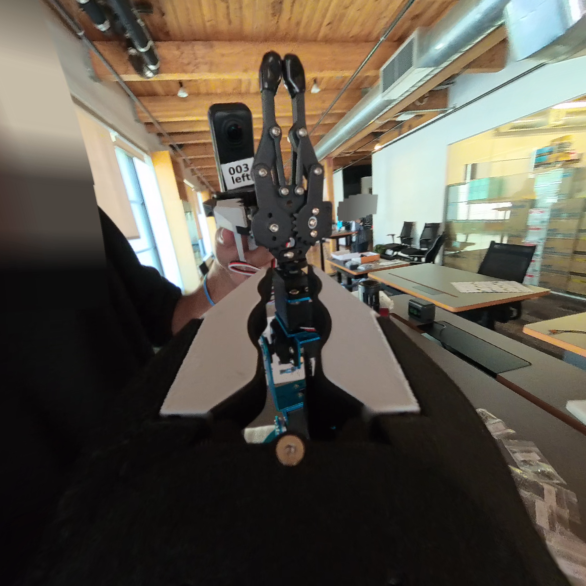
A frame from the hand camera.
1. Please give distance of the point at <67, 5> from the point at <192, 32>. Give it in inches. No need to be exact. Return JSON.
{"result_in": 41}
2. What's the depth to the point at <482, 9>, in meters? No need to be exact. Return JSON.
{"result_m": 1.92}
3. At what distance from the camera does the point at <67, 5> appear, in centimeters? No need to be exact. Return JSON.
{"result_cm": 215}
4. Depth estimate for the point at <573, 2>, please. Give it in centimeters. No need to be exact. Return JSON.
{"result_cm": 162}
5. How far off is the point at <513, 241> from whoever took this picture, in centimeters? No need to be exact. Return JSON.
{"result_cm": 388}
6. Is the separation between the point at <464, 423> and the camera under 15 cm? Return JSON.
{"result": true}
